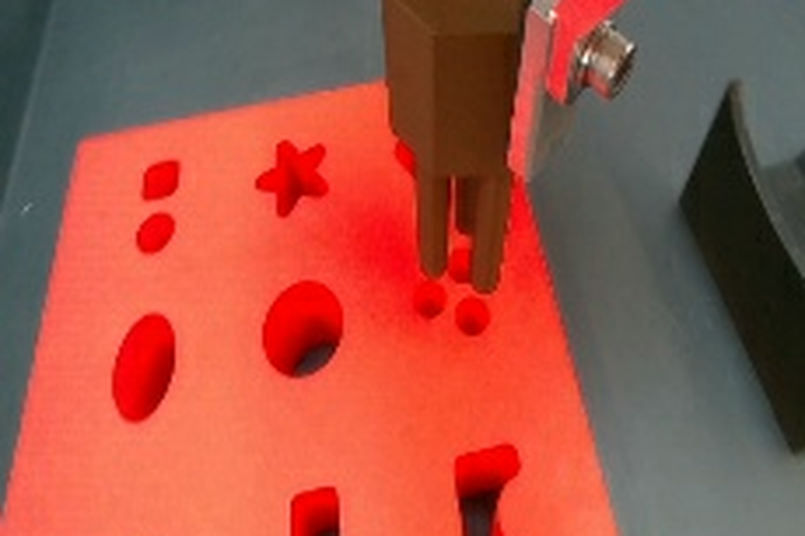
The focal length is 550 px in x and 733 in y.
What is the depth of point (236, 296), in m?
0.25
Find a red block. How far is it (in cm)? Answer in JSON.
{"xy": [264, 418], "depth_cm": 22.4}
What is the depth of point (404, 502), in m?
0.21
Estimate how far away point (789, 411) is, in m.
0.26
